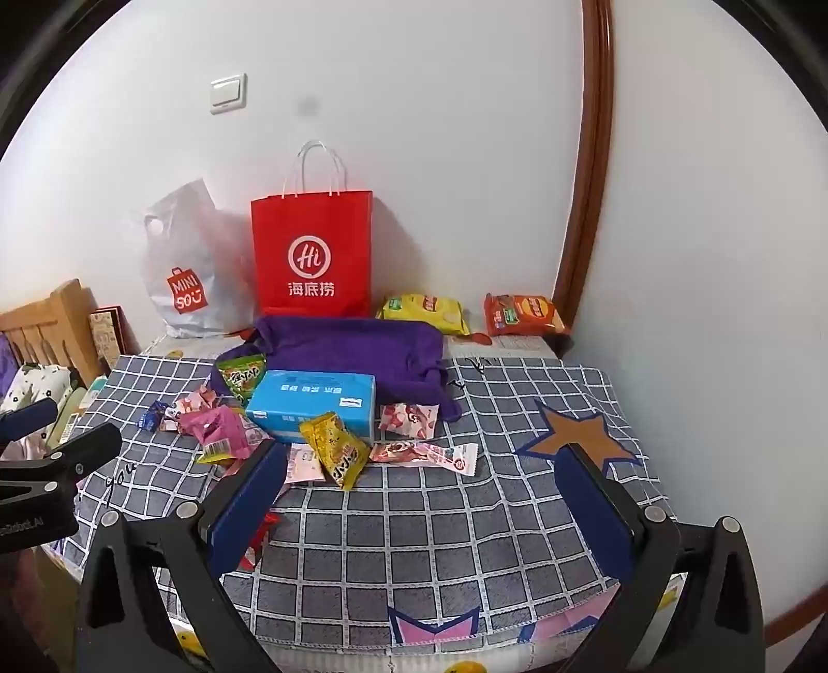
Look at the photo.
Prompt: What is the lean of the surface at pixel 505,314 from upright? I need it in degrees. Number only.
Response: 65

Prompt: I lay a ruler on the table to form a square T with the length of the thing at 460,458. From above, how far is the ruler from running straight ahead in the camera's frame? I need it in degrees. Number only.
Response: 9

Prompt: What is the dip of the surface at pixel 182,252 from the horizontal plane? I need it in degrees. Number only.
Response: 78

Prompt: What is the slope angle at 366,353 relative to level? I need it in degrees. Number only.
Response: 1

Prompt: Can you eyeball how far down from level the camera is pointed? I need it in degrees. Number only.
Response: 28

